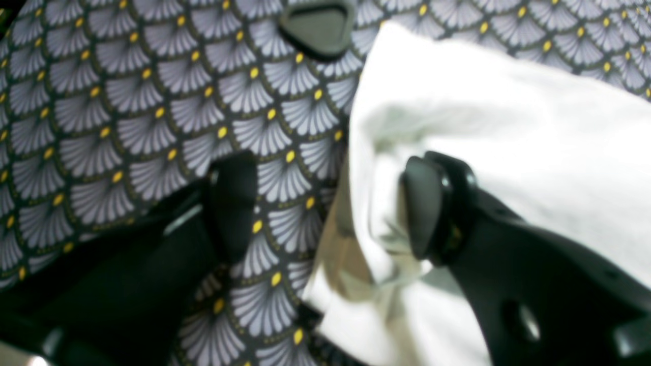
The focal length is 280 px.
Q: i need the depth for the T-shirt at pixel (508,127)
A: Depth: 13.2 cm.
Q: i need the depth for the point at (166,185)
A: Depth: 14.1 cm.
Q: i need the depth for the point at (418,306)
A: Depth: 11.9 cm.
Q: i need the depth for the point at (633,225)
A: Depth: 12.9 cm.
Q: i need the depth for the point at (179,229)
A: Depth: 7.1 cm.
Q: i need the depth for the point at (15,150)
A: Depth: 14.3 cm.
